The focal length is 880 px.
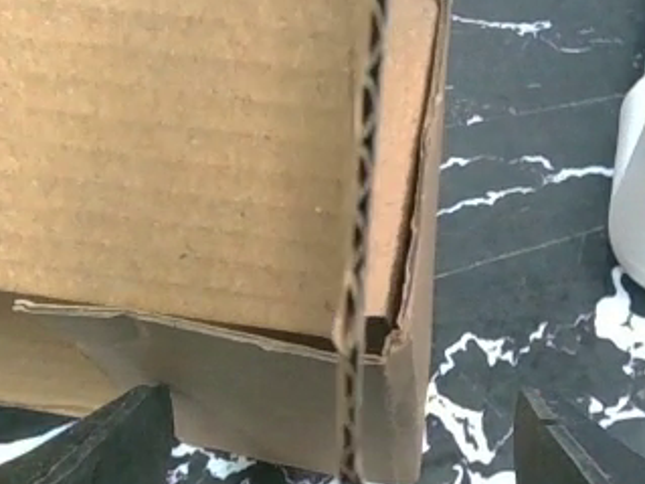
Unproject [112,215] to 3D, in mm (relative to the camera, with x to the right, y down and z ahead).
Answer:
(-25, -3, 107)

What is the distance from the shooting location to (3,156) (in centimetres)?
10.9

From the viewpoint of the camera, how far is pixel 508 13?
0.803ft

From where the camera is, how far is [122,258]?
0.108 meters

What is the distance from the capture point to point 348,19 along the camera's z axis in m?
0.096

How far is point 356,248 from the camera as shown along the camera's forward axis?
0.334 ft

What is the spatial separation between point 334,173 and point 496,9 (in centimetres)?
16.4

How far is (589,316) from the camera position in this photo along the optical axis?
197 mm

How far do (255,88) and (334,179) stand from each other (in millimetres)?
13

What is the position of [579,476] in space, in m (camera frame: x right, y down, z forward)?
(0.030, 0.027, 0.099)

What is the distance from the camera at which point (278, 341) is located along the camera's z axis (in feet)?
0.353

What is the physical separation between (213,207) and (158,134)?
0.010 meters

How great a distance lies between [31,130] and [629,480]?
8.0 centimetres

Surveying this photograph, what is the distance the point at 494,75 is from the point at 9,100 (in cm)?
15.4

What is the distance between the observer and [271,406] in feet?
0.430

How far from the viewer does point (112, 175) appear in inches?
4.18

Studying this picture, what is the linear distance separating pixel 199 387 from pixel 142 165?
0.042m

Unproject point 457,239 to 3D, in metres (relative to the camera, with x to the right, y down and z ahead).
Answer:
(0.033, 0.000, 0.209)
